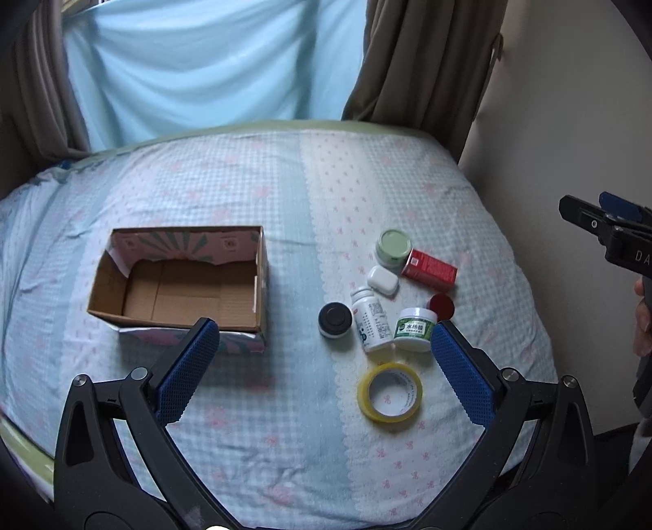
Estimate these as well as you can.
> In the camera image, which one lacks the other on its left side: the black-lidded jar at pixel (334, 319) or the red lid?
the black-lidded jar
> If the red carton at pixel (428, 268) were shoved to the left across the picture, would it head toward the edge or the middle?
the middle
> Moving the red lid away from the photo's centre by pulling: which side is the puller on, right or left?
right
